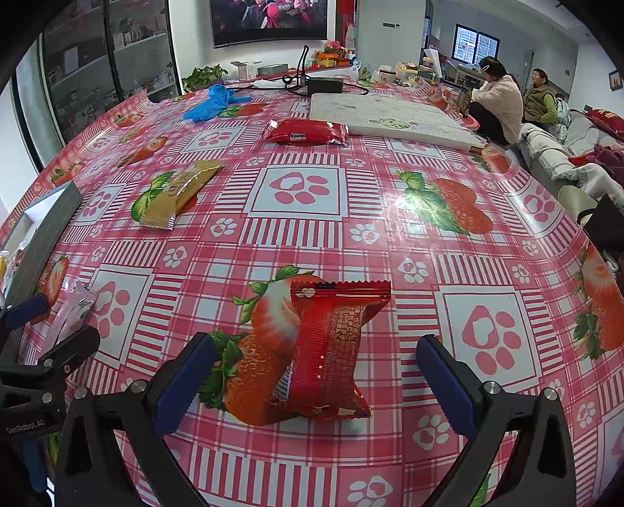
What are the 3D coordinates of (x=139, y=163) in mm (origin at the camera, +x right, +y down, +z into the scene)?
(-235, -139, 238)

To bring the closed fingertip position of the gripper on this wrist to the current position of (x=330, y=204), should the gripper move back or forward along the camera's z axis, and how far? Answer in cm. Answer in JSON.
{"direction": "forward", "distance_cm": 4.3}

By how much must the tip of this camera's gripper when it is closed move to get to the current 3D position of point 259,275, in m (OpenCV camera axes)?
(-0.032, -0.031, 0.007)

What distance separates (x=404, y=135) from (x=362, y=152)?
0.253 ft

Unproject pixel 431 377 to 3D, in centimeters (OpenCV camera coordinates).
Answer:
(5.1, 4.8, 8.7)

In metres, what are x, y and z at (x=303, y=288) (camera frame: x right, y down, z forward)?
(-0.005, 0.010, 0.111)

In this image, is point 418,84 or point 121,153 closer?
point 121,153

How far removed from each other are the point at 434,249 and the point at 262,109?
0.34 meters

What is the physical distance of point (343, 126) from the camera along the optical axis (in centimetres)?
23.8

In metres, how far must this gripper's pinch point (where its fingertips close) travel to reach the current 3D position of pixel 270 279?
0.04

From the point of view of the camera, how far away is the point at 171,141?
0.27 metres

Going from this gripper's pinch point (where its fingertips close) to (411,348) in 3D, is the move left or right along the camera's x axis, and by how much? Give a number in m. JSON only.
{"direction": "right", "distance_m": 0.048}

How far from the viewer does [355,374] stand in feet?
0.34

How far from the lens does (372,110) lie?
29.1cm

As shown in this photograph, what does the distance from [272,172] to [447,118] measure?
33.1 cm

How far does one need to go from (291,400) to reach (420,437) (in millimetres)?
64

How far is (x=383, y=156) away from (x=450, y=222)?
0.346ft

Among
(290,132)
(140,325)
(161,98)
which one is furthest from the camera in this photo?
(161,98)

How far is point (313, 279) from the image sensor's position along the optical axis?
0.13 meters

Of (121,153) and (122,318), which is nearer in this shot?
(122,318)

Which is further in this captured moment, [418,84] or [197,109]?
[418,84]

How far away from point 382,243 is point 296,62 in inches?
124.27

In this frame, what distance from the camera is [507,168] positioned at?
0.21m

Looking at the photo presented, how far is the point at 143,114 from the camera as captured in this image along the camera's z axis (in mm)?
437

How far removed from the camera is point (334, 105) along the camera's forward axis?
0.30 m

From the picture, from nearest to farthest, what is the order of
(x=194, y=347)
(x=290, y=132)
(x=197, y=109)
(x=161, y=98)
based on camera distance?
(x=194, y=347)
(x=290, y=132)
(x=197, y=109)
(x=161, y=98)

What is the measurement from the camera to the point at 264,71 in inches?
70.32
